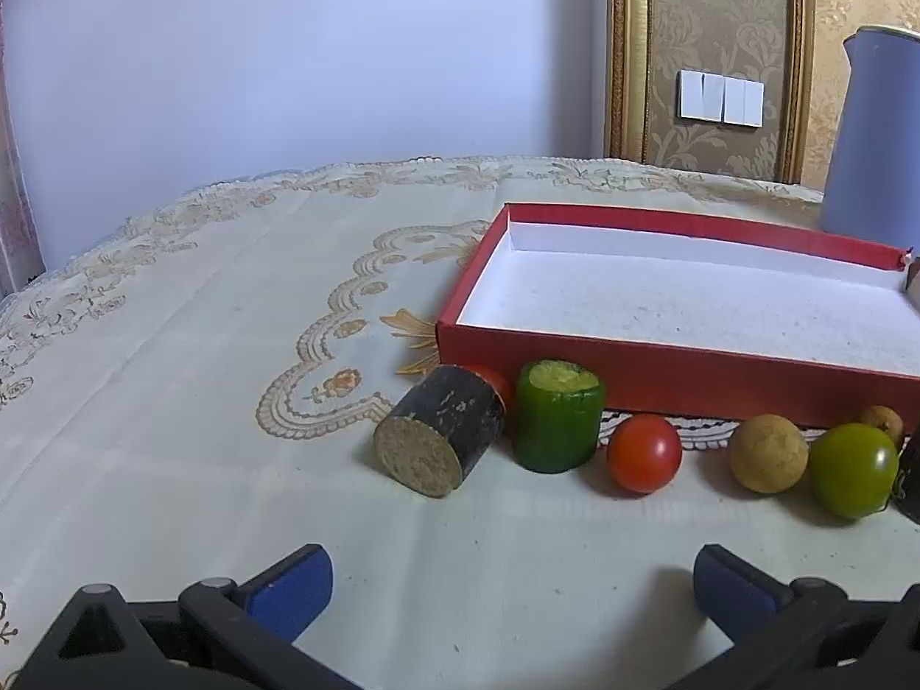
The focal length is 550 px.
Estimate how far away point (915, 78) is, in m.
0.316
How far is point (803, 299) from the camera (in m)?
0.315
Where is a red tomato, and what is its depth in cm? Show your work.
Location: (645, 453)
Opposite edges: (644, 414), (644, 493)
Size in pixels = 493 − 414 = 79 px
Actual size ≈ 2.7 cm
Depth = focal length × actual size / size in pixels = 550 × 2.7 / 79 = 18.8 cm
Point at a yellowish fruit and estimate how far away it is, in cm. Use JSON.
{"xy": [768, 447], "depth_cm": 17.4}
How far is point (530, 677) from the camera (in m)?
0.131
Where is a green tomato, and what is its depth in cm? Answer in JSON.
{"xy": [854, 457], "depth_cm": 16.1}
